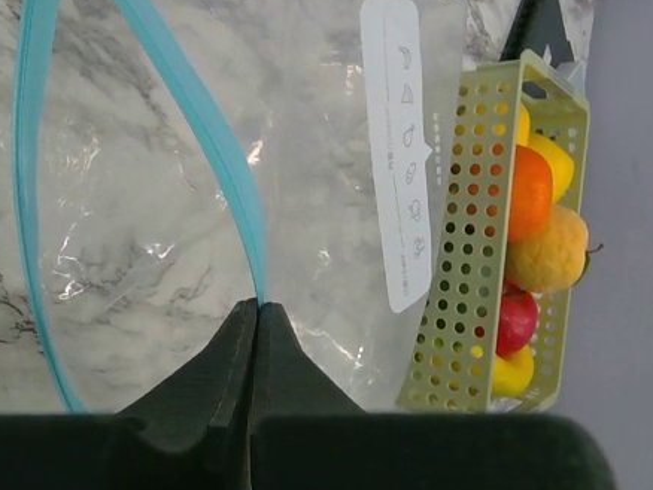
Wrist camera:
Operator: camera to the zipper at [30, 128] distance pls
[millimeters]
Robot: 217
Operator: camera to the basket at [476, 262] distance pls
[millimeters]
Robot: 439
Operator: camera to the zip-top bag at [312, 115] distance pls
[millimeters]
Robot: 359
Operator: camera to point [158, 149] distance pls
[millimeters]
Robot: 272
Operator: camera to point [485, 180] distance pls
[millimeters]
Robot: 435
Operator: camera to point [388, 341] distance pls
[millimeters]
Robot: 457
